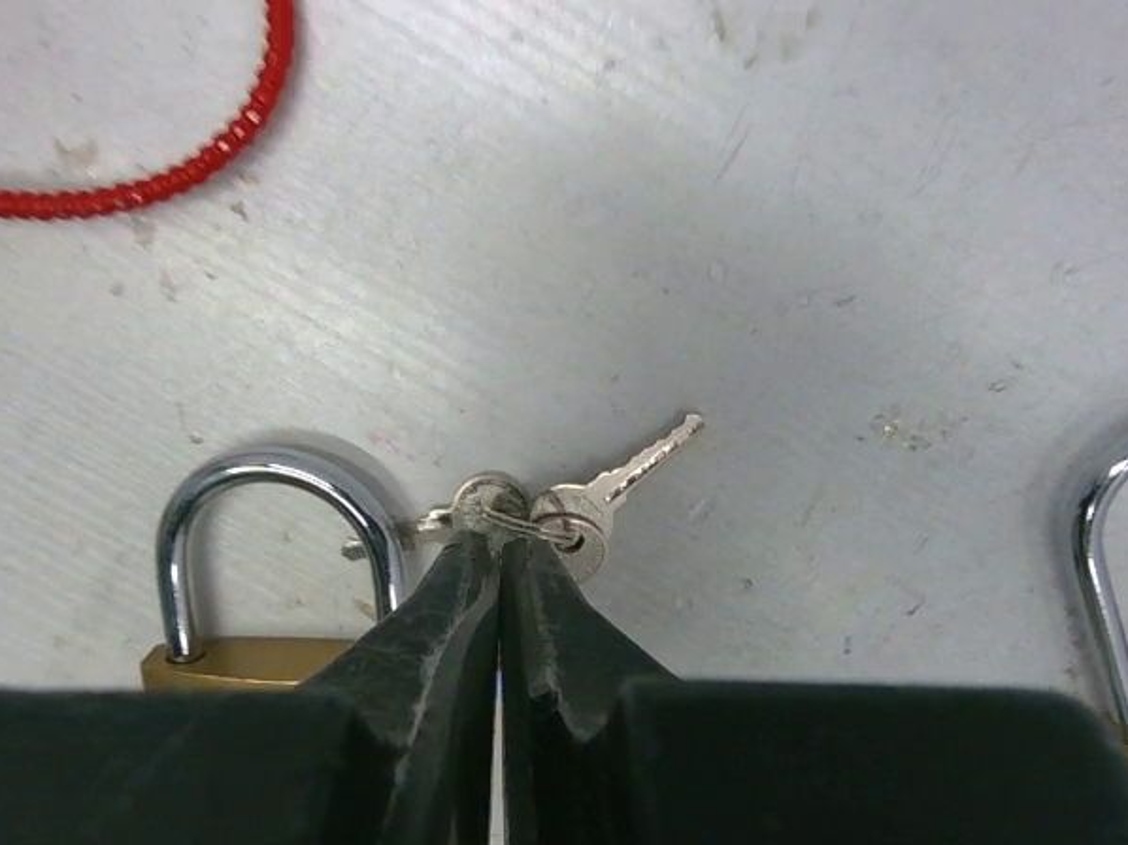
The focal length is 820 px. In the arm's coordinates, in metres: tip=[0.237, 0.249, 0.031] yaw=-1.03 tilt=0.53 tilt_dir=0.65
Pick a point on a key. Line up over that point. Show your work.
Key: pixel (572, 508)
Going straight down, the gripper lands at: (508, 489)
Offset right in the picture ≈ 0.014 m
Offset up in the picture ≈ -0.004 m
Picture right, in the arm's axes = (cos(yaw), sin(yaw)) = (cos(-1.03), sin(-1.03)) = (0.515, -0.857)
Picture up, in the arm's axes = (-sin(yaw), cos(yaw)) = (0.857, 0.515)
Move = offset right × picture right + offset up × picture up = 0.014 × (0.515, -0.857) + (-0.004) × (0.857, 0.515) = (0.004, -0.014) m
New position = tip + move = (0.237, 0.249) + (0.004, -0.014) = (0.241, 0.235) m
Distance to move = √(0.004² + (-0.014)²) = 0.015 m
Lined up to begin with (within 0.02 m)? 0.015 < 0.02, so yes
